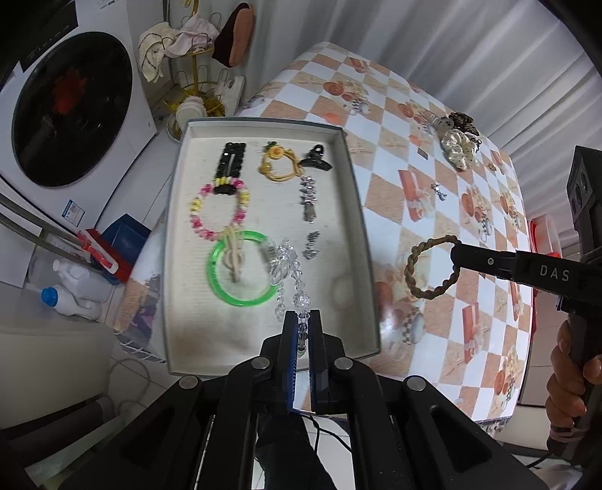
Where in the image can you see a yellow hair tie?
(277, 166)

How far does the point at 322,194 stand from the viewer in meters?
0.284

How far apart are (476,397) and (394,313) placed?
259 millimetres

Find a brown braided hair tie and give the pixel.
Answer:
(429, 266)

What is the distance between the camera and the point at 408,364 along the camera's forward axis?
25.7 centimetres

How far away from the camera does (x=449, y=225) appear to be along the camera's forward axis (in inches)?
13.32

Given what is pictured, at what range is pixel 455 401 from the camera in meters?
0.255

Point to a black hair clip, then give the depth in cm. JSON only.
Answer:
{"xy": [231, 162], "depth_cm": 25.7}

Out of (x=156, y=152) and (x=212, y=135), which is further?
(x=156, y=152)

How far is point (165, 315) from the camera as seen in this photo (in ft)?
0.597

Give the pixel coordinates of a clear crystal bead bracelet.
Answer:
(291,268)

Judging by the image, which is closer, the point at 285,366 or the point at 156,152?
the point at 285,366

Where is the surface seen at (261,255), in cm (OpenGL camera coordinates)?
(-4.5, 0.2, -24.4)

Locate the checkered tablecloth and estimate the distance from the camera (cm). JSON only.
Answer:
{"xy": [380, 196], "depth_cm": 31.4}

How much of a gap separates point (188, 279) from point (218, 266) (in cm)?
3.7

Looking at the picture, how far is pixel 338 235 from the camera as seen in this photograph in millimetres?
276

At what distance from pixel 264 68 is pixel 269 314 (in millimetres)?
946

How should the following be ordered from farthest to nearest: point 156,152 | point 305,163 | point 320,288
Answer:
point 156,152 > point 305,163 > point 320,288

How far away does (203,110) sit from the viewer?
704mm

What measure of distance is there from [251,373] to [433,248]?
1.078ft

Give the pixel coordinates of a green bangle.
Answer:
(241,298)

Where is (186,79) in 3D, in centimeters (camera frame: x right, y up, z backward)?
(-61.9, 93.9, -84.0)

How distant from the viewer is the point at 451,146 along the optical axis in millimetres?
379
